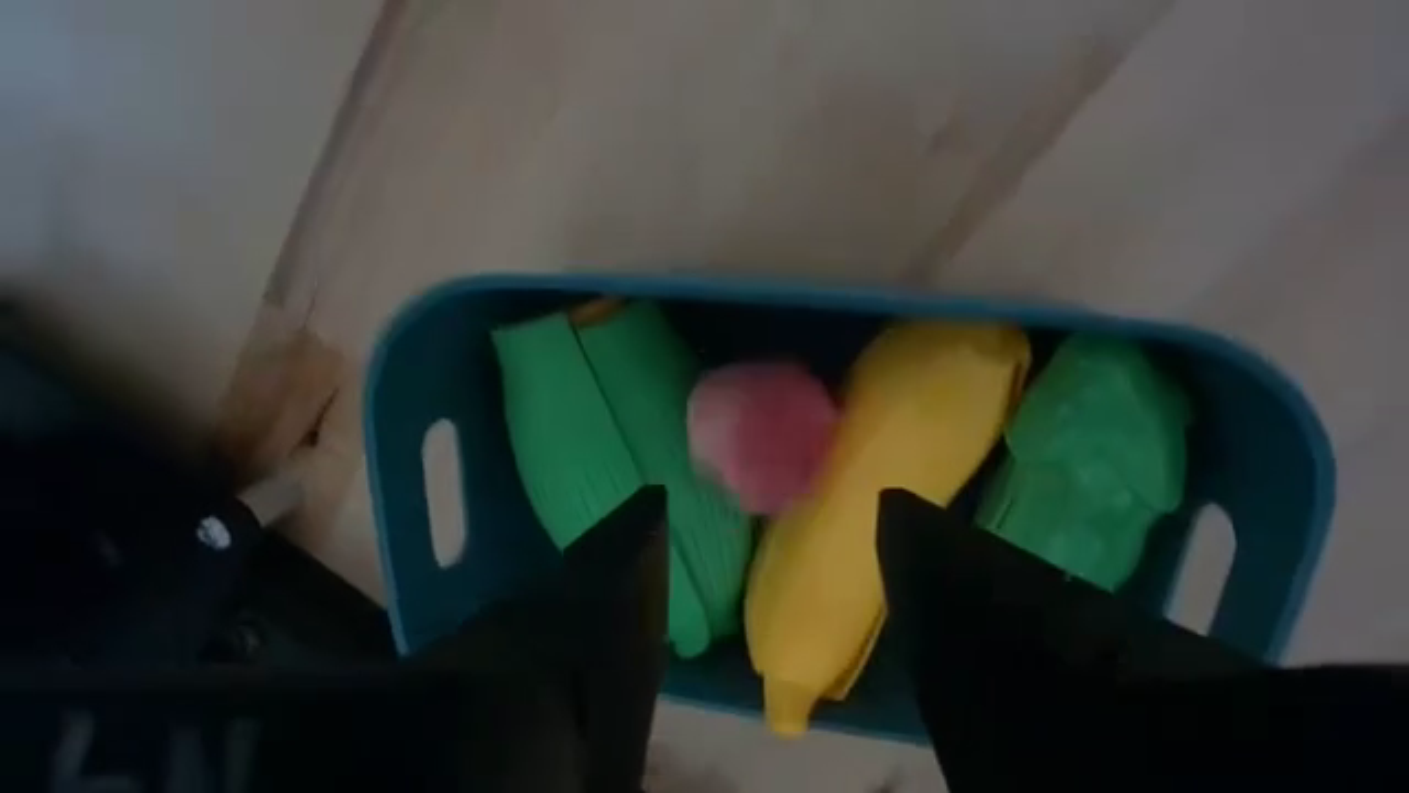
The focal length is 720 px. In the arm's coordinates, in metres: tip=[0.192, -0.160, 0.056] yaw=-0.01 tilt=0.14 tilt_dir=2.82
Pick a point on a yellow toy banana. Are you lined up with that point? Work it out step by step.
Yellow toy banana: pixel (936, 373)
Going straight down, the gripper lands at: (782, 469)
Error right in the picture: about 0.026 m
Error up in the picture: about 0.018 m
Picture right, in the arm's axes = (cos(yaw), sin(yaw)) = (cos(-0.01), sin(-0.01)) = (1.000, -0.010)
Picture up, in the arm's axes = (-sin(yaw), cos(yaw)) = (0.010, 1.000)
Move = error right * picture right + error up * picture up = 0.026 * (1.000, -0.010) + 0.018 * (0.010, 1.000) = (0.026, 0.018) m
Goal = tip + move = (0.192, -0.160) + (0.026, 0.018) = (0.218, -0.142) m
Length of the move = sqrt(0.026^2 + 0.018^2) = 0.032 m
Lined up (within 0.02 m)? 0.032 >= 0.02, so no
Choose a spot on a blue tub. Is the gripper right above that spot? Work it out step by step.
Blue tub: pixel (1260, 448)
Going straight down, the gripper lands at: (782, 469)
Error right in the picture: about 0.073 m
Error up in the picture: about 0.012 m
Picture right, in the arm's axes = (cos(yaw), sin(yaw)) = (cos(-0.01), sin(-0.01)) = (1.000, -0.010)
Picture up, in the arm's axes = (-sin(yaw), cos(yaw)) = (0.010, 1.000)
Move = error right * picture right + error up * picture up = 0.073 * (1.000, -0.010) + 0.012 * (0.010, 1.000) = (0.073, 0.011) m
Goal = tip + move = (0.192, -0.160) + (0.073, 0.011) = (0.265, -0.149) m
Length of the move = sqrt(0.073^2 + 0.011^2) = 0.074 m
Lined up (within 0.02 m)? 0.074 >= 0.02, so no
